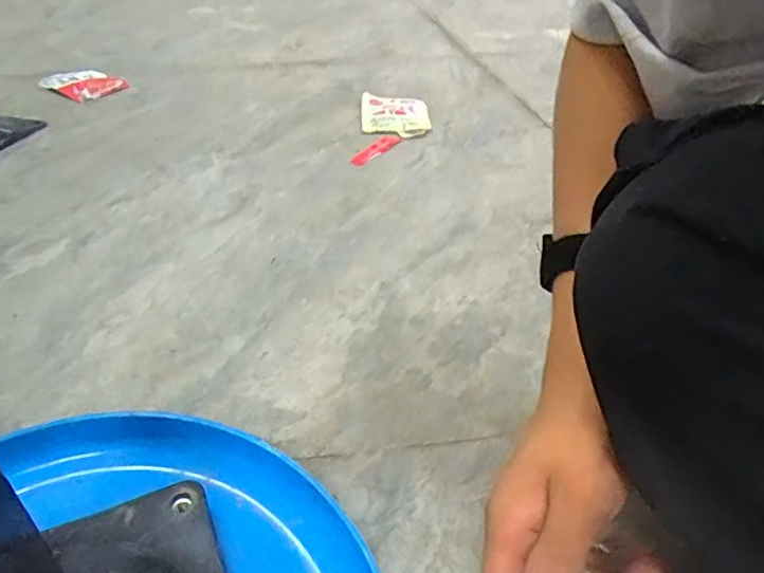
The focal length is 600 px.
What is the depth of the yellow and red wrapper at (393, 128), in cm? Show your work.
Endpoints: (361, 128), (432, 128)
Real size: about 9.1 cm
Size in the image = 432 - 361 = 71 px
Depth = focal length * real size / size in the image = 600 * 9.1 / 71 = 76.9 cm
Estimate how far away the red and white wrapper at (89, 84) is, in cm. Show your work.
Endpoints: (43, 88), (125, 79)
Real size: about 12.3 cm
Size in the image = sqrt((125 - 43)^2 + (88 - 79)^2) = 82 px
Depth = focal length * real size / size in the image = 600 * 12.3 / 82 = 90.0 cm
